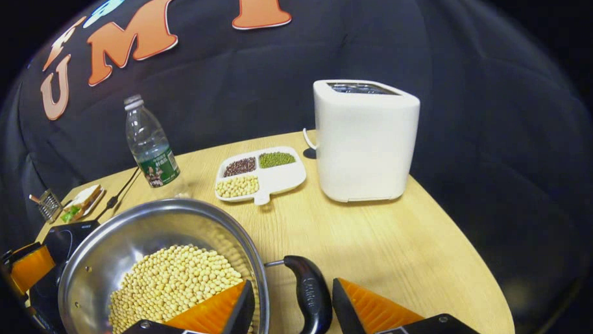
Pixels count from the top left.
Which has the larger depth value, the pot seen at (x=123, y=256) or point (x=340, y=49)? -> point (x=340, y=49)
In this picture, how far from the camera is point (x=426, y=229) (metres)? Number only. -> 0.207
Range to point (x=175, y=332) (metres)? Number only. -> 0.050
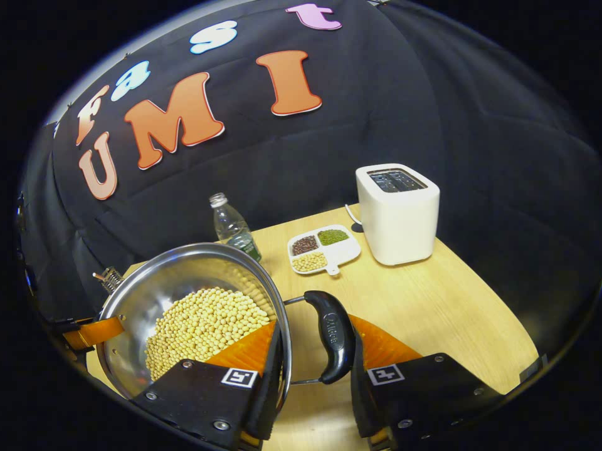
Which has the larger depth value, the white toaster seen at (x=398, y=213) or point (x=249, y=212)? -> point (x=249, y=212)
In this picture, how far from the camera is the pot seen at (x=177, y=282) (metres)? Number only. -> 0.207
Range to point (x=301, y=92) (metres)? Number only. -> 0.503
